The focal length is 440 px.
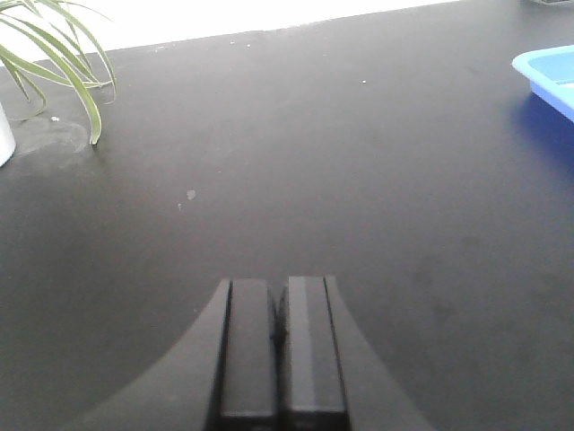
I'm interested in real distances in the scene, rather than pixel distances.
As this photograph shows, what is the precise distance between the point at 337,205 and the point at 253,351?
277mm

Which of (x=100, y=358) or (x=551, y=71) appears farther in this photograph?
(x=551, y=71)

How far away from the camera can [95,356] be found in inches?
10.67

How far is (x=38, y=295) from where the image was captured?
319 millimetres

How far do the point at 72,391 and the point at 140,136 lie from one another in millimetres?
310

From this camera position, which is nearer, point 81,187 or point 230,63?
point 81,187

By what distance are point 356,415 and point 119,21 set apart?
0.846m

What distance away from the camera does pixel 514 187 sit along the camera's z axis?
34.9 centimetres

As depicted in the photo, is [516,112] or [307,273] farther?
[516,112]

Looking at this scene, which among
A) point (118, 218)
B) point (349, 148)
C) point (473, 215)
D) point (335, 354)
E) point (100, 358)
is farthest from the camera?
point (349, 148)

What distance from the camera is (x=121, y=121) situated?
0.542 metres

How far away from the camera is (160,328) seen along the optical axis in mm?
282

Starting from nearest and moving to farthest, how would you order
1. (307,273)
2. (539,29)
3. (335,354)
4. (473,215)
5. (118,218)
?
(335,354) < (307,273) < (473,215) < (118,218) < (539,29)

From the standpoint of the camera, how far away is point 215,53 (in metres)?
0.708

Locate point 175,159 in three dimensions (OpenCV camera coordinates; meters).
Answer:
(-0.106, -0.039, 0.452)

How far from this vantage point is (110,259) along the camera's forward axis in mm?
341

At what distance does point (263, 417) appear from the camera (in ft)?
0.242

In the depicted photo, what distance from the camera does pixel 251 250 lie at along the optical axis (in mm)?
330

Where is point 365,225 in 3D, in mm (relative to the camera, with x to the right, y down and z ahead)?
(66, 22, 335)

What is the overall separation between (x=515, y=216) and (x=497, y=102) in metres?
0.185

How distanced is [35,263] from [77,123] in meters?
0.261

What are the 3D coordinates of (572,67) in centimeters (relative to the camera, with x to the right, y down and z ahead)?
(31.0, -13.6, 46.6)

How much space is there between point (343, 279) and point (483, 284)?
0.087 meters
